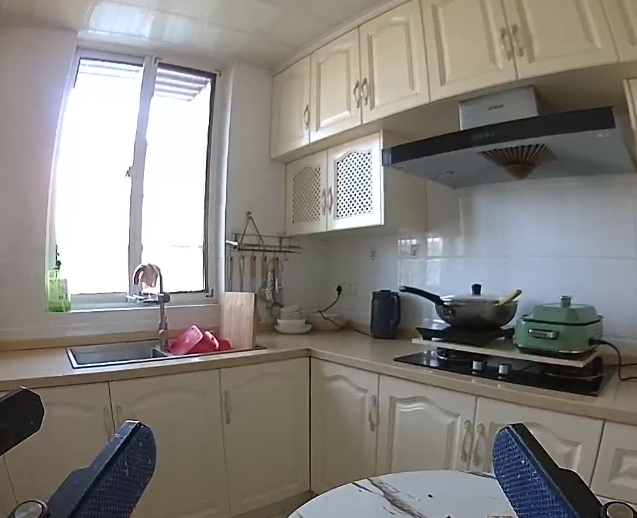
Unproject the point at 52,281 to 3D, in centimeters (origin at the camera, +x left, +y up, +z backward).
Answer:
(126.7, -6.7, -163.1)

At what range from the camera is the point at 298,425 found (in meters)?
1.724

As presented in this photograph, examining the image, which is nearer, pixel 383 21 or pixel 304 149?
pixel 383 21

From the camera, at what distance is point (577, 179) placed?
4.645 ft

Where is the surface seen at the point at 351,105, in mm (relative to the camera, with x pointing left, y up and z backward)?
(-156, 749, -1868)

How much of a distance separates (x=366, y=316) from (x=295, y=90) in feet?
4.618

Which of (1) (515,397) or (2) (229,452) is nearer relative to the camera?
(1) (515,397)

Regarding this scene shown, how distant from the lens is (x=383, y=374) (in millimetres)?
1441

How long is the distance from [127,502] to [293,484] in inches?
75.19

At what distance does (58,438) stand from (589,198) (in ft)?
7.194

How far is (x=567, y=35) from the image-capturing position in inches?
39.92

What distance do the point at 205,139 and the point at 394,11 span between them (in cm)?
131.2

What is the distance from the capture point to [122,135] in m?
2.008

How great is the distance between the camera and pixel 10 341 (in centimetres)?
143.4

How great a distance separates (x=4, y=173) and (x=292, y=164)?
165.2cm

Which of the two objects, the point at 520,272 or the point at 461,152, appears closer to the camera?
the point at 461,152

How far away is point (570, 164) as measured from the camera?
4.208 ft

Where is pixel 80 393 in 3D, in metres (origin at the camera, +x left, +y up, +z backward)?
(0.814, -0.433, -1.144)

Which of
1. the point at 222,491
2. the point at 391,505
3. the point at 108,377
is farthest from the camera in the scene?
the point at 222,491

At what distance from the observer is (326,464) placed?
167.6cm

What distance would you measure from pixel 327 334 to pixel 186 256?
2.955 ft

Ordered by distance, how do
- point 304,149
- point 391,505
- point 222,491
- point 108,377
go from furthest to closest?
point 304,149 → point 222,491 → point 108,377 → point 391,505

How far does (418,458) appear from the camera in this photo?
1.290m
